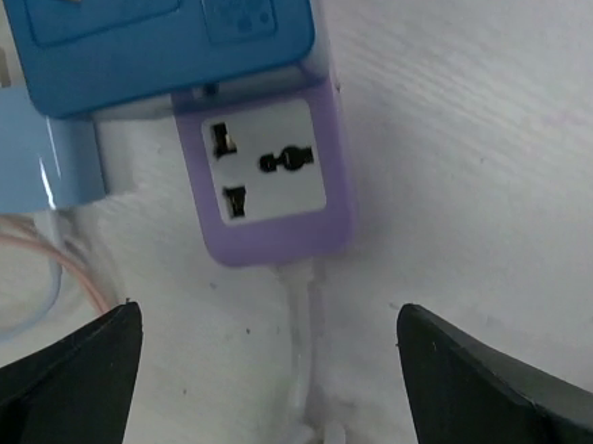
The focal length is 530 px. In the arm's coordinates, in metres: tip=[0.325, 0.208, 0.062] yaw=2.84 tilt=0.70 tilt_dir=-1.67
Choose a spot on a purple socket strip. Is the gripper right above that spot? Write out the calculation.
Purple socket strip: at (270, 184)
Where the gripper would land: (292, 274)
Error right in the image ≈ -0.004 m
Error up in the image ≈ 0.035 m
Image right, in the arm's axes = (cos(yaw), sin(yaw)) = (cos(2.84), sin(2.84)) = (-0.955, 0.297)
Image up, in the arm's axes = (-sin(yaw), cos(yaw)) = (-0.297, -0.955)
Move = error right * image right + error up * image up = -0.004 * (-0.955, 0.297) + 0.035 * (-0.297, -0.955) = (-0.007, -0.035) m
Goal = tip + move = (0.325, 0.208) + (-0.007, -0.035) = (0.318, 0.173) m
Length of the move = sqrt((-0.007)^2 + (-0.035)^2) = 0.036 m
Lined up (within 0.02 m)? 0.036 >= 0.02, so no
